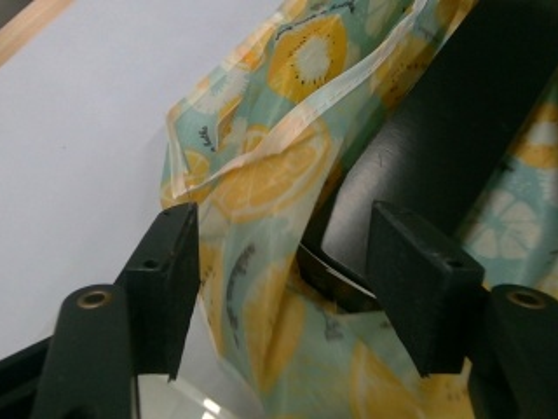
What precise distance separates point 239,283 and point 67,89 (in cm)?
23.8

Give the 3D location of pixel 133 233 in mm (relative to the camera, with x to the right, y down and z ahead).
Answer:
(-85, 14, 214)

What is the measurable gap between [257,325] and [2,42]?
0.386 m

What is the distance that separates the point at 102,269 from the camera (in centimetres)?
20.6

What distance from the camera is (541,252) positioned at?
192mm

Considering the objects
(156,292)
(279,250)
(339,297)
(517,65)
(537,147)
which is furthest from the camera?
(537,147)

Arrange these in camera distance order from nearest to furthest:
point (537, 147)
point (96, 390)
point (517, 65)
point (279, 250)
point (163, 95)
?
point (96, 390) → point (279, 250) → point (517, 65) → point (537, 147) → point (163, 95)

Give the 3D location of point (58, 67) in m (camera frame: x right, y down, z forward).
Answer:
(-0.174, -0.112, 0.282)

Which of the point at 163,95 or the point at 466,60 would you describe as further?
the point at 163,95

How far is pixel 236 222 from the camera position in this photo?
0.426 feet

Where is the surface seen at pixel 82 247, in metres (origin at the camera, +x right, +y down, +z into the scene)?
(-0.116, 0.022, 0.213)

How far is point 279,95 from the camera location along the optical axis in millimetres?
168

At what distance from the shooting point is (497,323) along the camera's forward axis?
6.6cm

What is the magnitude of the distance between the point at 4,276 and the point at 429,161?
0.236 metres

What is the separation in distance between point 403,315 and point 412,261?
13 millimetres

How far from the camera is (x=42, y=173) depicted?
238mm

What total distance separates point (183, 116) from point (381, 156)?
0.381 ft

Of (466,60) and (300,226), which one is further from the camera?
(466,60)

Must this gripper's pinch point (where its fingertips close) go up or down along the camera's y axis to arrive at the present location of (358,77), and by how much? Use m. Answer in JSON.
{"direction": "up", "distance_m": 0.062}

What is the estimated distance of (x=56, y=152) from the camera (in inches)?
9.66

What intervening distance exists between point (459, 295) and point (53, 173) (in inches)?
9.82

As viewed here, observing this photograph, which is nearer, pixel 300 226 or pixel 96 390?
pixel 96 390

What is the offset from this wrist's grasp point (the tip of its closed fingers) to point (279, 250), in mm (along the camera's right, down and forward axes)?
(1, 6, 15)

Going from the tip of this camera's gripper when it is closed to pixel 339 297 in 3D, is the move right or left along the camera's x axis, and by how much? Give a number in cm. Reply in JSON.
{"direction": "right", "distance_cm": 2.4}

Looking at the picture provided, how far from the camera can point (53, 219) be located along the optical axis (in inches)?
8.75

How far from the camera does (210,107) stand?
21.8 centimetres

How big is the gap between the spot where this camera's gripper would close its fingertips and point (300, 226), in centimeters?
2.1
